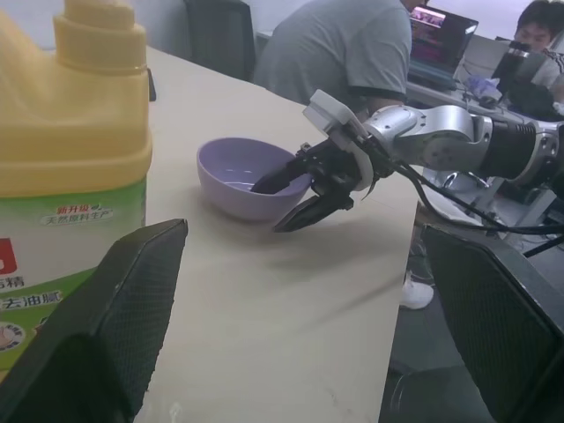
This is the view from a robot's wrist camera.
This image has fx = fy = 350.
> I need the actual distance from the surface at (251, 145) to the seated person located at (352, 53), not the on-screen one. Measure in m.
About 0.604 m.
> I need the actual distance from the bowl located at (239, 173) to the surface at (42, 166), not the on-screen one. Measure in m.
About 0.329 m.
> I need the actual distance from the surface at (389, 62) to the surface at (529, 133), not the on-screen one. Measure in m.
About 0.625 m.
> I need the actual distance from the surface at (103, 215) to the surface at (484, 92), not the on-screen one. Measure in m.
About 1.375 m.
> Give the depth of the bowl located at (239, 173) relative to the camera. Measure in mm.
438 mm or so.
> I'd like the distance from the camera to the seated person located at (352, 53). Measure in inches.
About 35.2 in from the camera.
